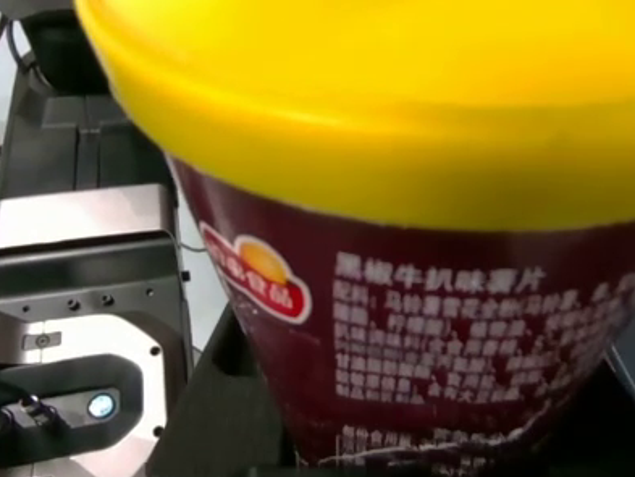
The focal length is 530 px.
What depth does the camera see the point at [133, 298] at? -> About 0.411 m.
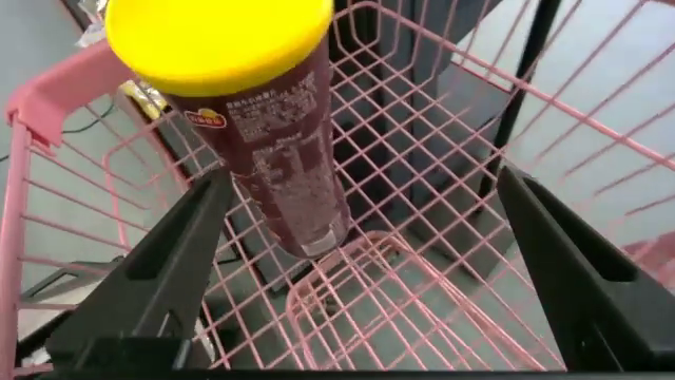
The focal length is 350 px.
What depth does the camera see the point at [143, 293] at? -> About 0.070 m.
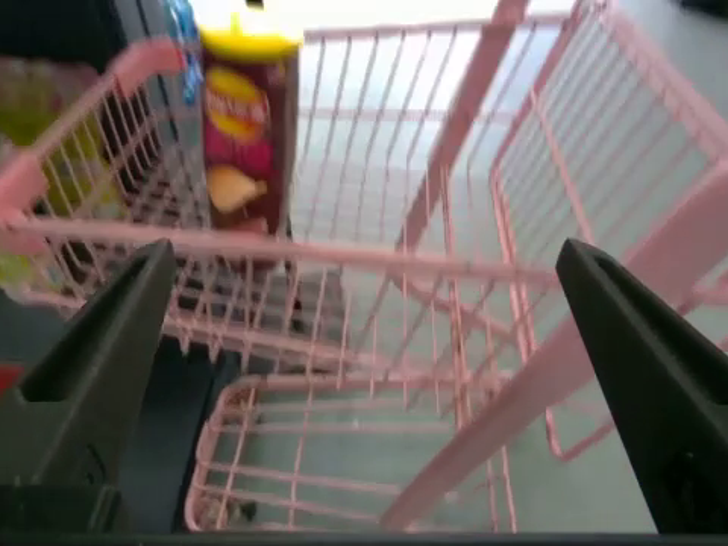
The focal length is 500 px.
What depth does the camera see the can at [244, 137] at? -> About 0.307 m.
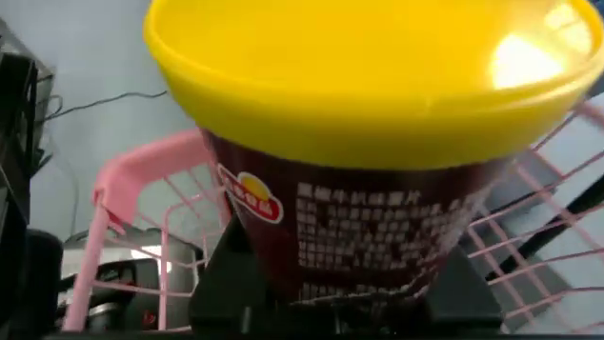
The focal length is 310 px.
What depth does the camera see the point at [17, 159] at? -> About 0.433 m.
